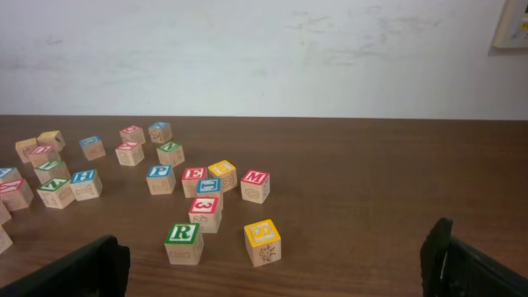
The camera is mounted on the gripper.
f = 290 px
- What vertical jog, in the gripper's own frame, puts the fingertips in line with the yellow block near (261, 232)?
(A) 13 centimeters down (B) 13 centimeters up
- (A) 13 centimeters down
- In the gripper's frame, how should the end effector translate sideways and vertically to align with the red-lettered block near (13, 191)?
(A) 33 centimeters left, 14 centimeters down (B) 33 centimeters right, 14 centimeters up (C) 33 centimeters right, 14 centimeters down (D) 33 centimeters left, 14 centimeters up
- (A) 33 centimeters left, 14 centimeters down
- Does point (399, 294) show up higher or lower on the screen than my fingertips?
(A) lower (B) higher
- (A) lower
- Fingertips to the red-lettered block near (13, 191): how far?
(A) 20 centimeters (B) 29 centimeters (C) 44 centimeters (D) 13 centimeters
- (C) 44 centimeters
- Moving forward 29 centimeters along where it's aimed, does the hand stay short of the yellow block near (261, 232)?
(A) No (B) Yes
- (A) No
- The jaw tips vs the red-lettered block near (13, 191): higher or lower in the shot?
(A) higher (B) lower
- (B) lower
